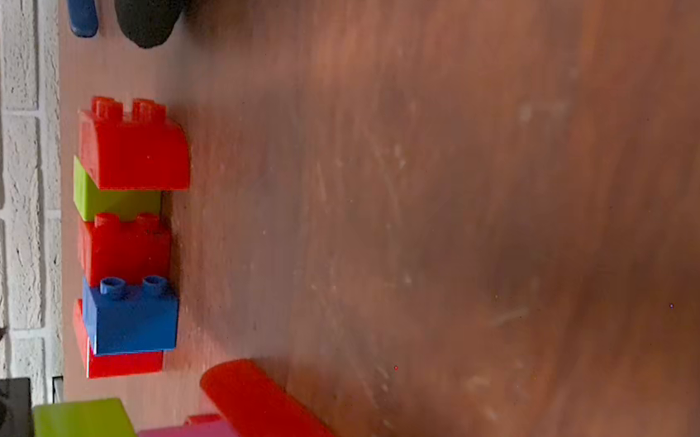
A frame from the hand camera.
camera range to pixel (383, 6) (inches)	3.8
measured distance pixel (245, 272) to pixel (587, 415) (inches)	3.5
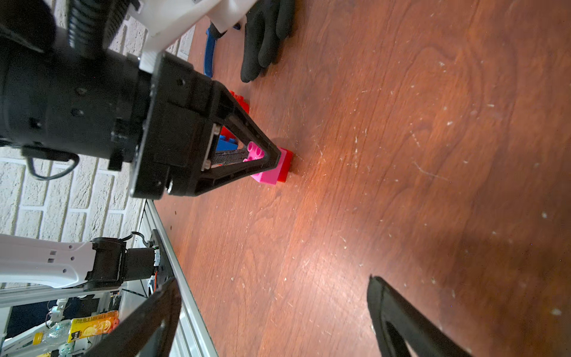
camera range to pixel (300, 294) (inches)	6.7
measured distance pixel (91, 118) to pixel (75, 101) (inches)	0.4
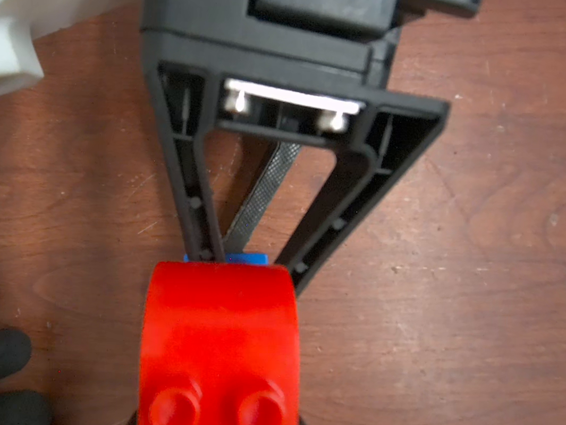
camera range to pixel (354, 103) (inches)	3.5
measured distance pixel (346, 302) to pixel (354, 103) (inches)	4.4
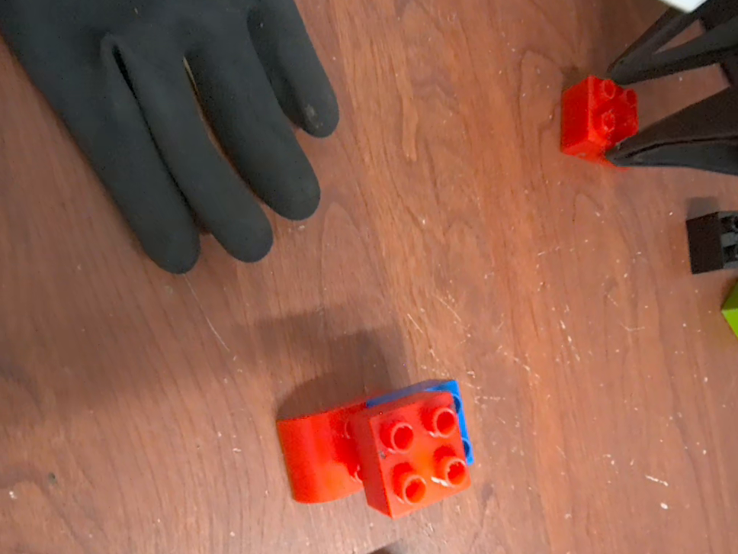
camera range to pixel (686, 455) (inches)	11.9
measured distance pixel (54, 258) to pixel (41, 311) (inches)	0.7
